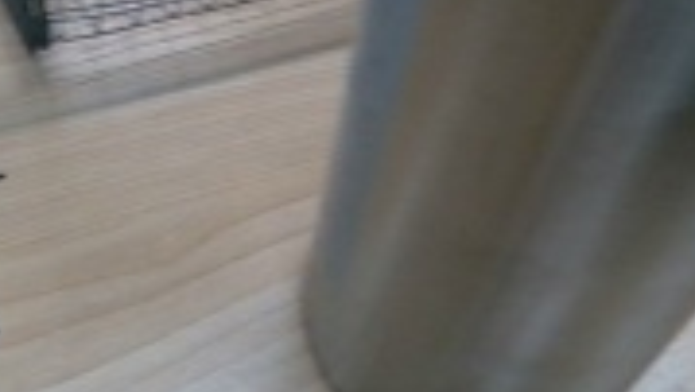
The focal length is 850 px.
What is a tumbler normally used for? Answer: Holding drinks.
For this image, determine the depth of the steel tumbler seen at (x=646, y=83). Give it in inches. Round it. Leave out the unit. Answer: 5
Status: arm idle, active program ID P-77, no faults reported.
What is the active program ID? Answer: The active program ID is P-77.
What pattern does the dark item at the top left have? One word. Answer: Mesh
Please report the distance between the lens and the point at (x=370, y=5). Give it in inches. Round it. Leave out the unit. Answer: 6
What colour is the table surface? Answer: The table surface is light beige.
